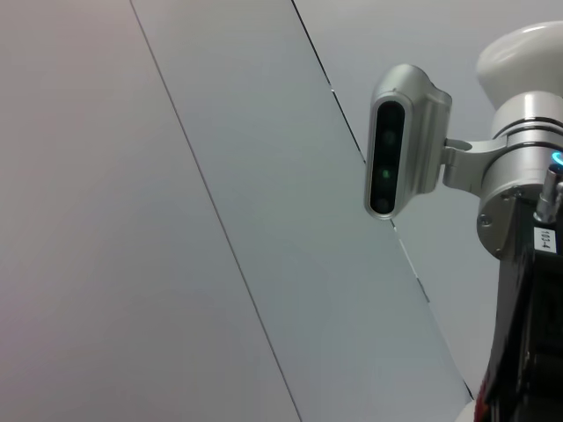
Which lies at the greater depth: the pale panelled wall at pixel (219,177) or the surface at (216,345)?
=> pale panelled wall at pixel (219,177)
